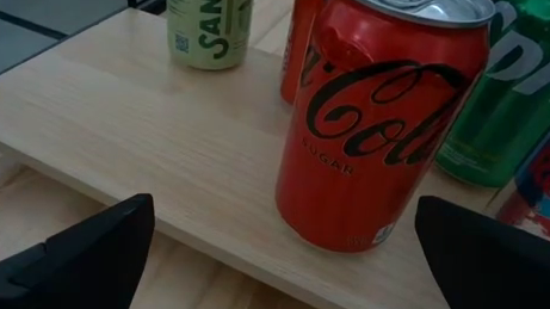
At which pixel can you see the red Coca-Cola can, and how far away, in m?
(371,109), 0.136 m

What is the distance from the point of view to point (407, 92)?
13.0 cm

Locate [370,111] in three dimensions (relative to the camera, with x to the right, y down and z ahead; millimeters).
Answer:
(33, -15, 137)

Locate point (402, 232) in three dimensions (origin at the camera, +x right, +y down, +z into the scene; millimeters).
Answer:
(70, 43, 219)

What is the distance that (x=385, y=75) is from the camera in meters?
0.13

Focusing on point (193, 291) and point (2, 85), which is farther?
point (2, 85)

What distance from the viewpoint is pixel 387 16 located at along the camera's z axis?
0.414 feet

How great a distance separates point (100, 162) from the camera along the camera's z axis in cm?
22.3

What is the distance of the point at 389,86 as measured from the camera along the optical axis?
0.425 feet

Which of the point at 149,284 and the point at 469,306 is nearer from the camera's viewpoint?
the point at 469,306

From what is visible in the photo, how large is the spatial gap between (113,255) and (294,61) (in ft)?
0.68

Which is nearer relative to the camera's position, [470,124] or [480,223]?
[480,223]

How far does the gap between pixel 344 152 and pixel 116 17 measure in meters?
0.30

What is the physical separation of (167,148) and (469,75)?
0.566ft

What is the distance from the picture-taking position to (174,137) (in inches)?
9.78

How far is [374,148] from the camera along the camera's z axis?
14.5 cm

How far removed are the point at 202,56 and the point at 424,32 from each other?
20.4cm

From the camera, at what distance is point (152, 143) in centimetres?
24.1
